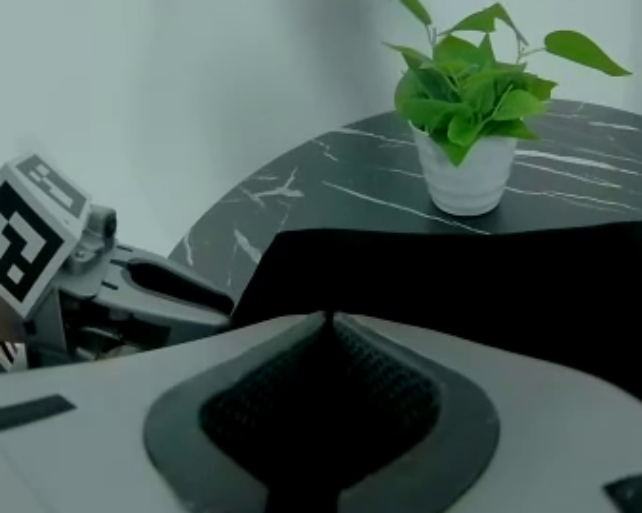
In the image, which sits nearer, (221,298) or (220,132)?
(221,298)

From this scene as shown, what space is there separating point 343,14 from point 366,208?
39.0cm

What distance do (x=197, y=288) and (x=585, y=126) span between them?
1.860 feet

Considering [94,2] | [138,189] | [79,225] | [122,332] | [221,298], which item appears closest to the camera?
[79,225]

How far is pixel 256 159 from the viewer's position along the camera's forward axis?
607mm

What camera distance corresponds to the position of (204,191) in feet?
2.164

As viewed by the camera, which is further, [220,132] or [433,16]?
[220,132]

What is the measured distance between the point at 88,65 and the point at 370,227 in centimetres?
68.4

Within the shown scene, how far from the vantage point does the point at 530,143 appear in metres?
0.331

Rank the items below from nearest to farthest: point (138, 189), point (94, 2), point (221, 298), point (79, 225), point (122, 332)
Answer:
1. point (79, 225)
2. point (122, 332)
3. point (221, 298)
4. point (94, 2)
5. point (138, 189)

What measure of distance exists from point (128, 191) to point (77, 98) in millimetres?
261

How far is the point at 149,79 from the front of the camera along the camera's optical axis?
472 millimetres

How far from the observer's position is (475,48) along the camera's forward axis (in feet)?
0.664

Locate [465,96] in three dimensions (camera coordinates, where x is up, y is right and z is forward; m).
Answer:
(0.129, 0.123, 0.198)

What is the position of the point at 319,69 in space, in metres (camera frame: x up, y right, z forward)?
(0.357, -0.006, 0.477)

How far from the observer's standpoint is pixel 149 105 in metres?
0.510

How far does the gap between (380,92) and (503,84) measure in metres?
0.383

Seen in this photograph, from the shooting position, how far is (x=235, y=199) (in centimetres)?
43.4

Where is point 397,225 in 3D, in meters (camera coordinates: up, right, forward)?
(0.030, 0.080, 0.298)

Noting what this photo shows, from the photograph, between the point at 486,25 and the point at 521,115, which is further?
the point at 486,25

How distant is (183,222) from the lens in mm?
720

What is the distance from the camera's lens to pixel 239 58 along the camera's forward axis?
0.456 metres

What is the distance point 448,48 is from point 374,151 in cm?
22.8
